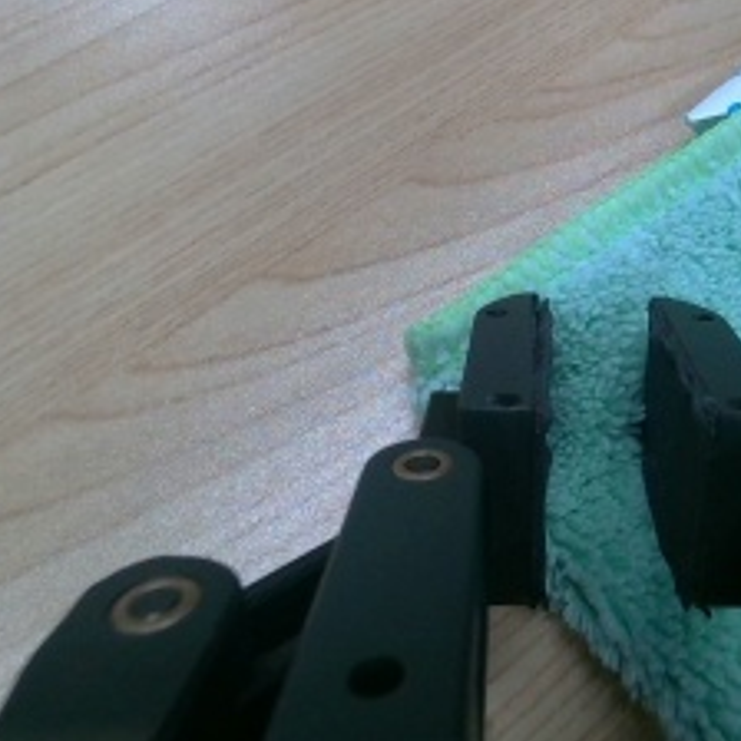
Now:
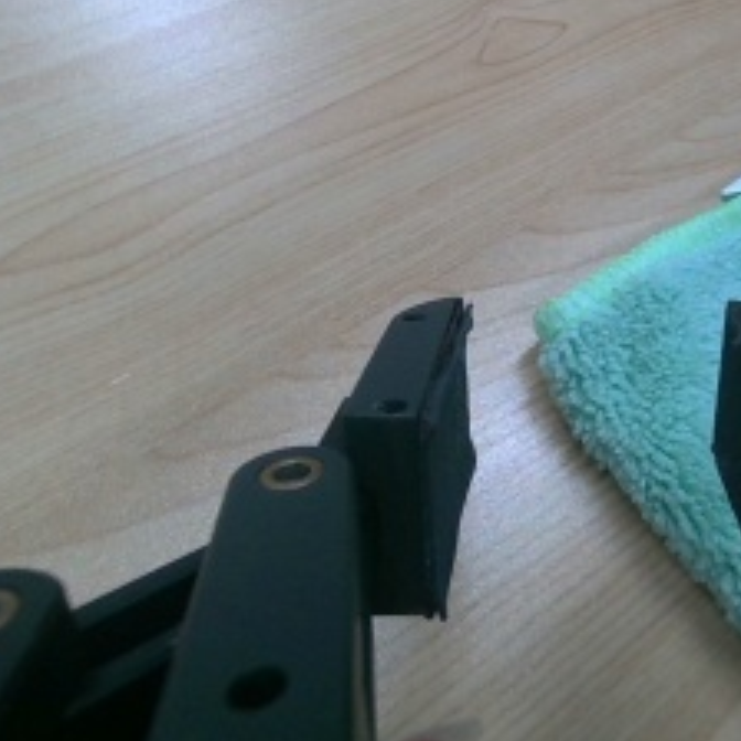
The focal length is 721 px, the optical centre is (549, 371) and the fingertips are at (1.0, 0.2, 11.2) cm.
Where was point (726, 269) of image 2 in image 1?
[677, 248]
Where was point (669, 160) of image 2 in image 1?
[614, 69]
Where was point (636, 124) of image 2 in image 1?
[568, 19]
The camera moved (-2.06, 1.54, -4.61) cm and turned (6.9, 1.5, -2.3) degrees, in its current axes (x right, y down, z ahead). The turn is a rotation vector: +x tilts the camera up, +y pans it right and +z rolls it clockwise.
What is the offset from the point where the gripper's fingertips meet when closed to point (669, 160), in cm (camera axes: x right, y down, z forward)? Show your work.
Same point in image 1: (614, 69)
Lens distortion: small
With the camera's turn undone = (614, 69) rotated by (-6.9, -1.5, 2.3) degrees = (603, 169)
Shift in x = 603 − 669 = -66 px
Pixels from centre = 603 − 549 = 54 px
Depth = (focal length × move right − pixels from centre × move ahead) / shift = (721 × (-2.06) − 54 × (-4.61)) / (-66) = (-1485.26 − (-248.94)) / (-66) = -1236.32 / (-66) = 18.7 cm
Right of the camera = (x − centre x) × depth / focal length = (669 − 549) × 18.7 / 721 = 3.1 cm
Down from the camera = (y − centre y) × depth / focal length = (160 − 371) × 18.7 / 721 = -5.5 cm
From the fingertips = (right, down, depth) − fingertips = (3.1, -5.5, 18.7) − (1.0, 0.2, 11.2) = (2.1, -5.7, 7.5) cm
Between the fingers? no
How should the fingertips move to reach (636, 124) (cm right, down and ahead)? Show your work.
Same point in image 1: (568, 19)
Lens distortion: small
With the camera's turn undone = (568, 19) rotated by (-6.9, -1.5, 2.3) degrees = (560, 122)
Shift in x = 560 − 636 = -76 px
Pixels from centre = 560 − 549 = 11 px
Depth = (focal length × move right − pixels from centre × move ahead) / shift = (721 × (-2.06) − 11 × (-4.61)) / (-76) = (-1485.26 − (-50.71)) / (-76) = -1434.55 / (-76) = 18.9 cm
Right of the camera = (x − centre x) × depth / focal length = (636 − 549) × 18.9 / 721 = 2.3 cm
Down from the camera = (y − centre y) × depth / focal length = (124 − 371) × 18.9 / 721 = -6.5 cm
From the fingertips = (right, down, depth) − fingertips = (2.3, -6.5, 18.9) − (1.0, 0.2, 11.2) = (1.3, -6.7, 7.7) cm
Between the fingers? no
